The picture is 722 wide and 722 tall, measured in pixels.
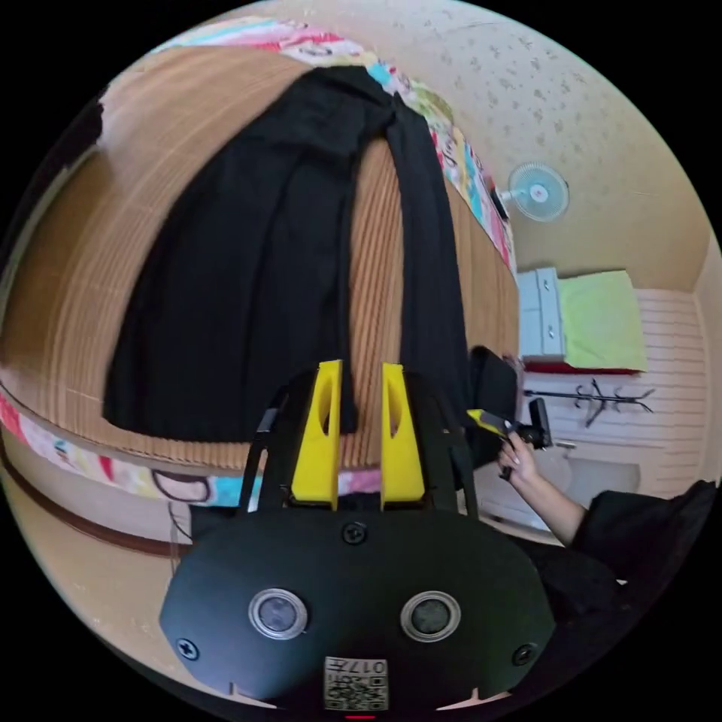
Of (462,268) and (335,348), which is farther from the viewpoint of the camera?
(462,268)

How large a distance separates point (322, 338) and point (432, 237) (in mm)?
419

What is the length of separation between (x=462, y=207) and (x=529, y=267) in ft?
6.670

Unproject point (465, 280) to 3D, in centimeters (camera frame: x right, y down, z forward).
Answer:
(33.5, -28.9, 62.2)

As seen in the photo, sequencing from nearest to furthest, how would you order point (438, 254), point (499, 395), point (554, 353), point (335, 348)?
point (335, 348) < point (438, 254) < point (499, 395) < point (554, 353)

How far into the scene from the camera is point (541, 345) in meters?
1.719

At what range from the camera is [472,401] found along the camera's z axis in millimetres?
611

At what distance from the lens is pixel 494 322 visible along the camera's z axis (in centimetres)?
78.3

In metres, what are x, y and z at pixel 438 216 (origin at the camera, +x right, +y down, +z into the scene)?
(0.216, -0.443, 0.502)

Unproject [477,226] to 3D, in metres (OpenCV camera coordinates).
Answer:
(0.485, -0.610, 0.718)

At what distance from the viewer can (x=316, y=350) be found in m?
0.304

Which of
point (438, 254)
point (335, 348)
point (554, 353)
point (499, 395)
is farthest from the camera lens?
point (554, 353)

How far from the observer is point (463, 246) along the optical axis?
62.4 cm

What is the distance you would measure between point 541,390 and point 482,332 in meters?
2.094

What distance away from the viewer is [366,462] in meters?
0.379

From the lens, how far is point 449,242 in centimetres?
53.4

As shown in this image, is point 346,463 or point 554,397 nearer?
point 346,463

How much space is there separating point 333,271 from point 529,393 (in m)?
2.702

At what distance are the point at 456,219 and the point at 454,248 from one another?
172mm

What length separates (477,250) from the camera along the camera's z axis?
2.295ft

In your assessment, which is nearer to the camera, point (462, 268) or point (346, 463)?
point (346, 463)

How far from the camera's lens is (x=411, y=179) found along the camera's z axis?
0.435 meters

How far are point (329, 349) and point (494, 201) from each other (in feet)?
5.100
